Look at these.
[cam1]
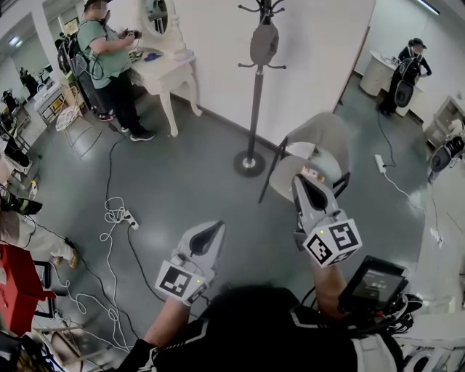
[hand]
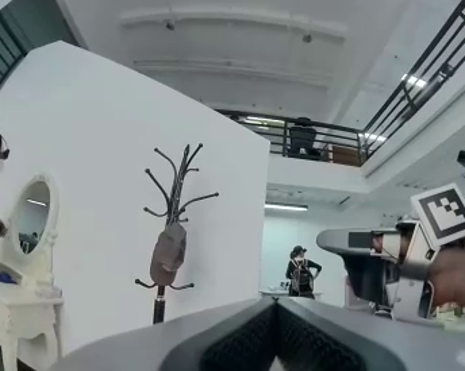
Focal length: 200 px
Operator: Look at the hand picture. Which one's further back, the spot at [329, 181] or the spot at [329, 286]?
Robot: The spot at [329, 286].
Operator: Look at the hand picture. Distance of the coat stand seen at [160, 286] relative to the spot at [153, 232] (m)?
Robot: 0.44 meters.
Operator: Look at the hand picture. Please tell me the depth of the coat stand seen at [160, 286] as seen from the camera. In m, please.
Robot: 0.86 meters.
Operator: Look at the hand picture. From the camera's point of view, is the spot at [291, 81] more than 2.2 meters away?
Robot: Yes.
